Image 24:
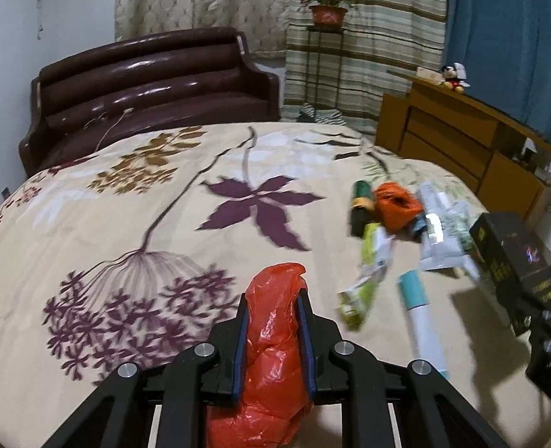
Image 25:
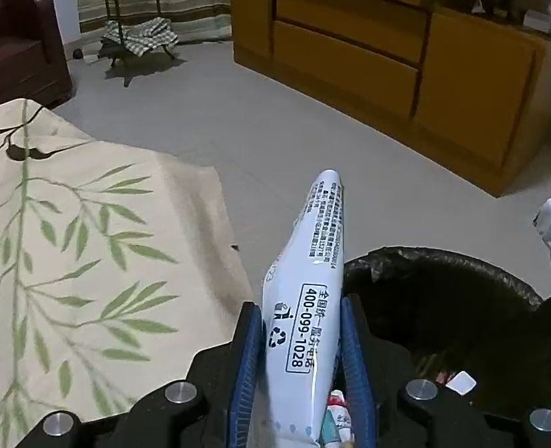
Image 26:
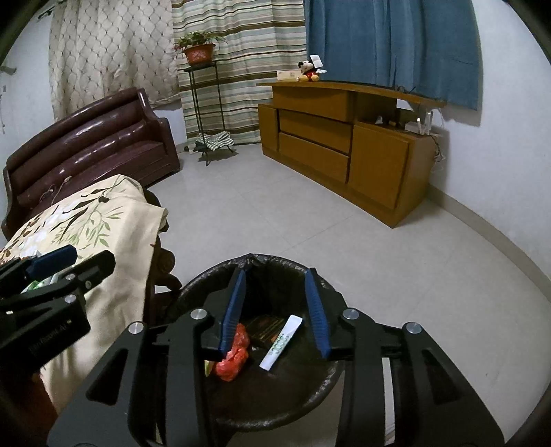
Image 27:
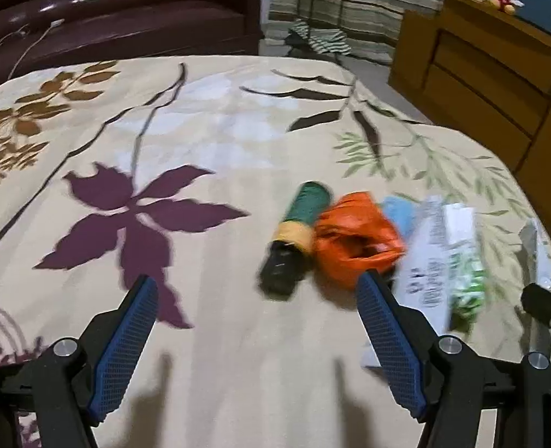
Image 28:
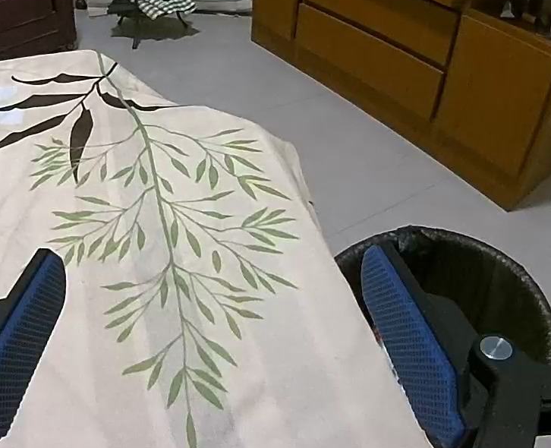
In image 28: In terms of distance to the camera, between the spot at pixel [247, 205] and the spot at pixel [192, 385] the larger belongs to the spot at pixel [247, 205].
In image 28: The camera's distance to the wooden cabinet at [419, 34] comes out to one hundred twenty-seven centimetres.
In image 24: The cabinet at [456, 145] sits one hundred fifteen centimetres from the camera.
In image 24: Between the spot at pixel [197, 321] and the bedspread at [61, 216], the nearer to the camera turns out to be the spot at pixel [197, 321].
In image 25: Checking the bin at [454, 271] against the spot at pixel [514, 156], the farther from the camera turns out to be the spot at pixel [514, 156].
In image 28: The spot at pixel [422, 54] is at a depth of one hundred twenty-nine centimetres.
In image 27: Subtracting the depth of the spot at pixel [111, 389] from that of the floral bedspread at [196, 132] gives nineteen centimetres.
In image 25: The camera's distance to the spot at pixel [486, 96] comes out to ninety-seven centimetres.
